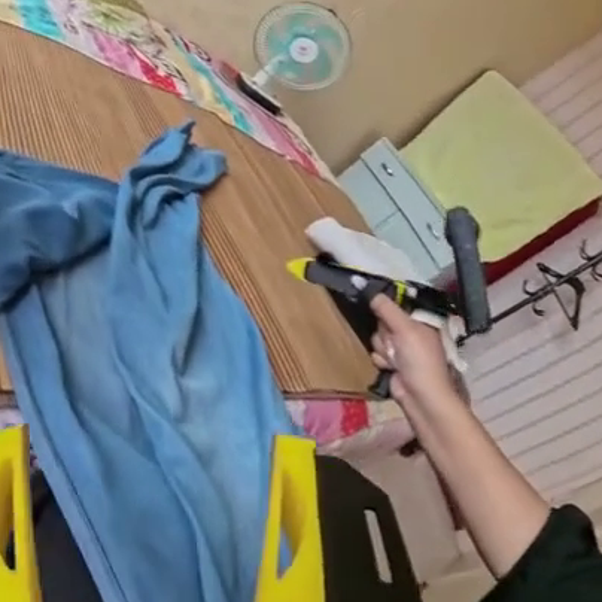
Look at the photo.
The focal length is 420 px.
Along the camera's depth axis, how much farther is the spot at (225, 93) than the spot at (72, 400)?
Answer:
roughly 107.2 cm
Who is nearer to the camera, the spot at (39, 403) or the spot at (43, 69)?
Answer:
the spot at (39, 403)
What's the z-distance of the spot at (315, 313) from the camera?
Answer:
roughly 71.9 cm
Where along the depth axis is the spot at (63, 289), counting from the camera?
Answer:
roughly 32.9 cm
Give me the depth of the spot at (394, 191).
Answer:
roughly 235.9 cm
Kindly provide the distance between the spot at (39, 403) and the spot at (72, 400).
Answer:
roughly 2.6 cm
